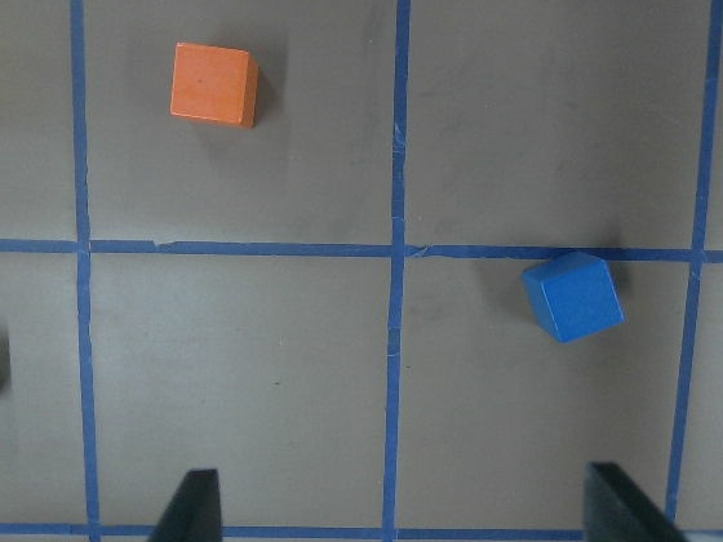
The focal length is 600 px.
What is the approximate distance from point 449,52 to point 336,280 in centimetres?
19.3

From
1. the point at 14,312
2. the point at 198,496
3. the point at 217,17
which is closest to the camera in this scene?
the point at 198,496

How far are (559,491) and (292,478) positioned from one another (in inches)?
8.68

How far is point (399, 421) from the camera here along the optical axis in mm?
488

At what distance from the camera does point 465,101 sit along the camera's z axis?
452 mm

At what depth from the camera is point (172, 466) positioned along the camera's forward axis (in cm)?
48.9

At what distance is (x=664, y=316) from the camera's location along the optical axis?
47.9cm

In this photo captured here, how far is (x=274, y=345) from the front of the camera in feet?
1.56

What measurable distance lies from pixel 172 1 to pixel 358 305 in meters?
0.27

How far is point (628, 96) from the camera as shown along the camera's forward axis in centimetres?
45.4

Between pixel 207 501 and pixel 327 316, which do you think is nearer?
pixel 207 501

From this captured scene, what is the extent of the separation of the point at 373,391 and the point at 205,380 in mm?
134

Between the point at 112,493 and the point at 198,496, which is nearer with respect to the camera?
the point at 198,496

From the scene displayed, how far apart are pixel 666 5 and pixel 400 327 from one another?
12.32 inches

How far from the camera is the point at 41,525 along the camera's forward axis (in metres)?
0.49

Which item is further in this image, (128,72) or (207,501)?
(128,72)

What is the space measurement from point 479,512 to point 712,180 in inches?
12.72

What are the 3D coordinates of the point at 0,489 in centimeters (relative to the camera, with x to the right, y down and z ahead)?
(-29.6, 18.0, 48.9)

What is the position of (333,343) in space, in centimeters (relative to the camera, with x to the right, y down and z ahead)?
(-2.2, 5.8, 47.7)

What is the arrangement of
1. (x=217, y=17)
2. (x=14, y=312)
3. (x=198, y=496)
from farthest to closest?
1. (x=14, y=312)
2. (x=217, y=17)
3. (x=198, y=496)

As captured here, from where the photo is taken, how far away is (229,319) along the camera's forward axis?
472 millimetres

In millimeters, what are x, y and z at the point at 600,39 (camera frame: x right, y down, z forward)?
(179, -173, 448)

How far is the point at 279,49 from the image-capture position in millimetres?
444
